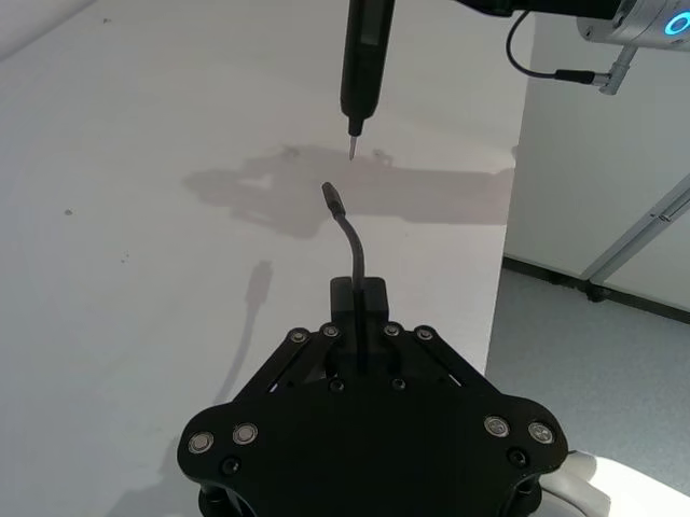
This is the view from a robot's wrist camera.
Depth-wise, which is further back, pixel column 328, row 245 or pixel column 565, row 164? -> pixel column 565, row 164
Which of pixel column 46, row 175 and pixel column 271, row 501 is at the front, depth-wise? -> pixel column 271, row 501
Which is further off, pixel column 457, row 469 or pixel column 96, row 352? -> pixel column 96, row 352
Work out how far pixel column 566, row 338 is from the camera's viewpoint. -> approx. 40.9 inches
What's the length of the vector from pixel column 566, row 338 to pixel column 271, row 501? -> approx. 43.9 inches
